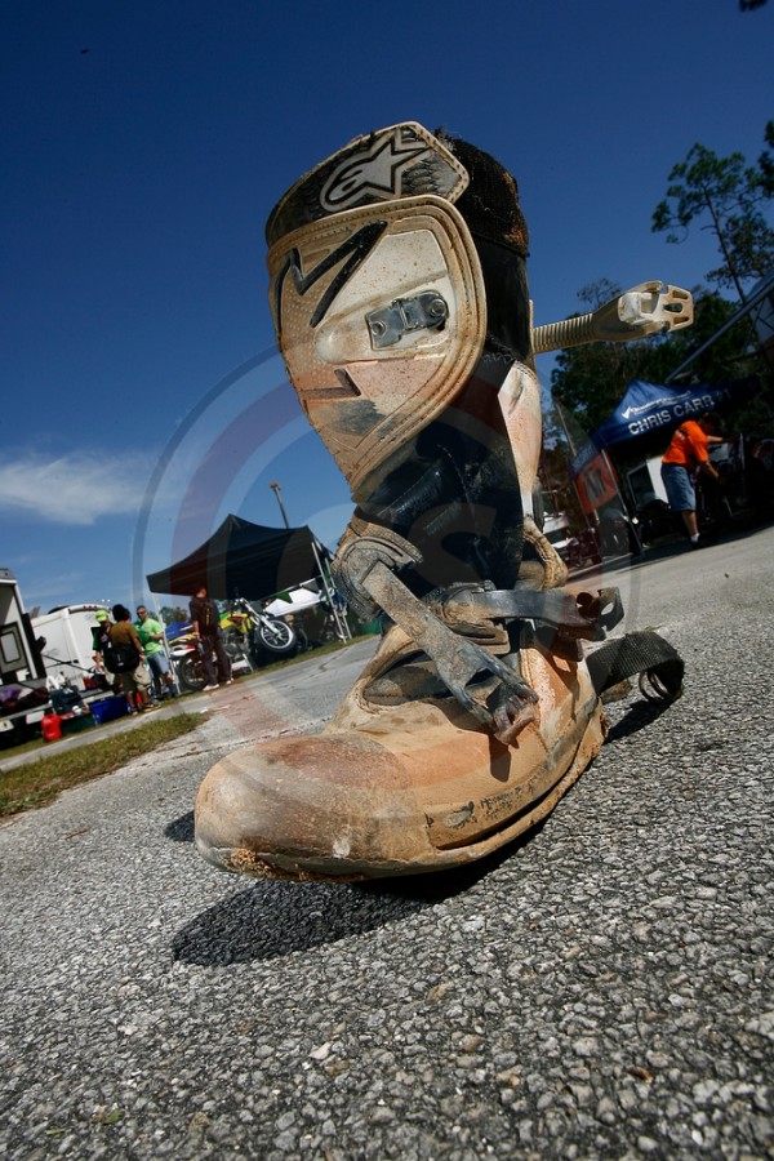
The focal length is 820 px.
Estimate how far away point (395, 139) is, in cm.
45.4
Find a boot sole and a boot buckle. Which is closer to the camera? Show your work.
Boot sole: pixel (436, 828), depth: about 37.4 cm
Boot buckle: pixel (406, 317), depth: about 46.7 cm
Depths: 37.4 < 46.7
Answer: boot sole
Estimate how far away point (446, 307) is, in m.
0.469
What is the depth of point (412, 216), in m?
0.457
